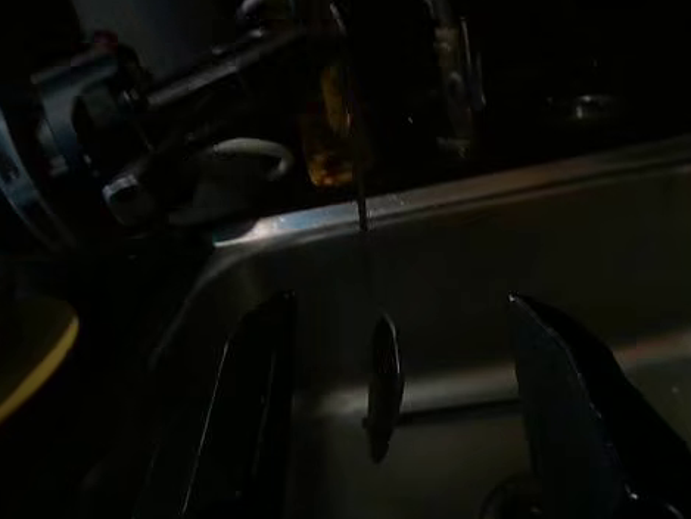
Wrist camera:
the depth at pixel (448,426)? Tell me briefly.
Roughly 53.5 cm.

How far away from the viewer does pixel (414,226) sit? Tell me briefly.
Close to 51.9 cm.

what is distance between pixel (414,226) and pixel (529,198)
Tell me briefly.
About 10.0 cm apart.

Estimate how far from the lens pixel (394,491) is. Tell me briefly.
Around 49.6 cm.

Quick one: depth of pixel (629,162)? Tell me briefly.
That's 49.0 cm.

Where along the depth axis is pixel (529,198), counting from the camera? Tell me briefly.
Depth: 49.8 cm.

